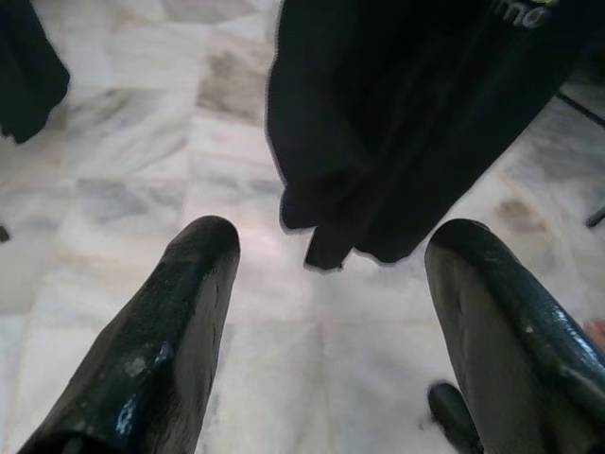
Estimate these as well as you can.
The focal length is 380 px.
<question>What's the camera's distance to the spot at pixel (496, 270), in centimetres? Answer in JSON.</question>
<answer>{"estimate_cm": 7.3}</answer>
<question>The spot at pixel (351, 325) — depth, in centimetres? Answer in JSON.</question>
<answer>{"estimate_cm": 76.0}</answer>
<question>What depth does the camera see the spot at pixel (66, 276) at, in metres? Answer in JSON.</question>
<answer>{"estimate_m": 0.769}</answer>
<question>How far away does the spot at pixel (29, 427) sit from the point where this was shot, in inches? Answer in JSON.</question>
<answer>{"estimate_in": 24.5}</answer>
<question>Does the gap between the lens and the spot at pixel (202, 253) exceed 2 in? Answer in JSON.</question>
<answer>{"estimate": true}</answer>
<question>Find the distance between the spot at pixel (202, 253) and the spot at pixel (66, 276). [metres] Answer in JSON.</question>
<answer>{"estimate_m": 0.841}</answer>
